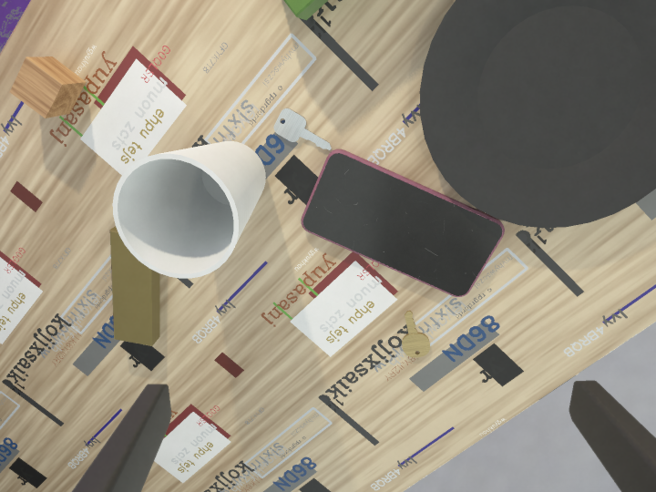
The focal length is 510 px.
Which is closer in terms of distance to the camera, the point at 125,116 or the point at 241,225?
the point at 241,225

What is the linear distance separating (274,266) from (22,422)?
33.5 cm

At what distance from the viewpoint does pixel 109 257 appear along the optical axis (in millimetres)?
444

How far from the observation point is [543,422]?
718mm

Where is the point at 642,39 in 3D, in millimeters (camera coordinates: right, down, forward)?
(204, -134, 329)

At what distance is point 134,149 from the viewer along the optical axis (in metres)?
0.405

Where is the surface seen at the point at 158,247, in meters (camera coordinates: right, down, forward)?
(-0.109, 0.001, 0.326)

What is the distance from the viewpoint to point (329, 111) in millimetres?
376

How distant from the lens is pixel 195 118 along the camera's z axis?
15.36 inches

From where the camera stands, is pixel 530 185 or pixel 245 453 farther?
pixel 245 453

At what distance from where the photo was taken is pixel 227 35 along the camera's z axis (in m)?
0.366

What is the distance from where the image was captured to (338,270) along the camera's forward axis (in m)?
0.420

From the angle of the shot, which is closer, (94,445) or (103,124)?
(103,124)

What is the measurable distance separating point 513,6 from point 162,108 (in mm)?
260

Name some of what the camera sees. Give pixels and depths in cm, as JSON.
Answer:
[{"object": "block", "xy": [134, 296], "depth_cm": 43.3}, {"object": "cup", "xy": [188, 206], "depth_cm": 37.5}, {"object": "plate", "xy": [544, 107], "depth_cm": 35.2}, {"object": "phone", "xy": [401, 223], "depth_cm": 39.1}, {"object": "key", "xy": [297, 128], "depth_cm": 38.0}, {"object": "cube", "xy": [47, 87], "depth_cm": 36.5}]

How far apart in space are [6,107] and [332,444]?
40.6 cm

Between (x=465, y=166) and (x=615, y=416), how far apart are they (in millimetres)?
290

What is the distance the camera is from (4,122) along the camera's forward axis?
1.349ft
